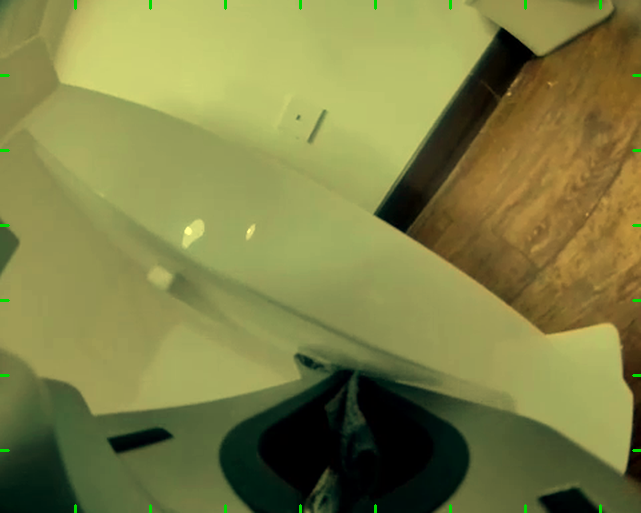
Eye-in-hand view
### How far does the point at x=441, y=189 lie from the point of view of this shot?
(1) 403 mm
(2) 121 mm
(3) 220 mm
(1)

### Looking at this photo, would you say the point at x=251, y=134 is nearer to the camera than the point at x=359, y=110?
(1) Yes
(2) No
(2)

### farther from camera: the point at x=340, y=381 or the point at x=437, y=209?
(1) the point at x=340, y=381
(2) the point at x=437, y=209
(2)

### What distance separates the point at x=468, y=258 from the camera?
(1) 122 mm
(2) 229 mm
(2)

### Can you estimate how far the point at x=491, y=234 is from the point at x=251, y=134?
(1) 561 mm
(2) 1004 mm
(1)

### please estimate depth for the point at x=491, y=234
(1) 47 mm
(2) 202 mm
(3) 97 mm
(2)

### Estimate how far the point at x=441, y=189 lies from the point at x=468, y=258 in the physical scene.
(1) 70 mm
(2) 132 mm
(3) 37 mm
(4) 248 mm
(4)

